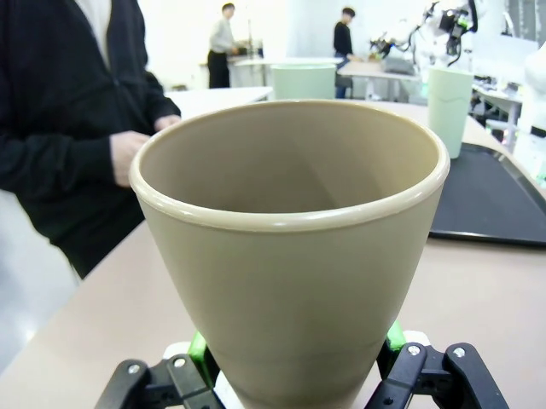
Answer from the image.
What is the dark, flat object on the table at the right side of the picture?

A black tray

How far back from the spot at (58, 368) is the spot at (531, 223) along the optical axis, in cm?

Roughly 12.3 cm farther from the camera.

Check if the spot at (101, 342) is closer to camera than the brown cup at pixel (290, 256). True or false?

false

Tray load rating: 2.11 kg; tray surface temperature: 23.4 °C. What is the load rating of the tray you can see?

2.11 kg

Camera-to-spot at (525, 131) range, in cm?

Around 64.9 cm.

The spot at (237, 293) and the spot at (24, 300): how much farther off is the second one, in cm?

121.0 cm, approximately.

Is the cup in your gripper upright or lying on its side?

Upright

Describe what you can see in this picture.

A beige-brown cup is held up close in a gripper above a table, with a dark tray, pale green cups, people and robot arms in the background.

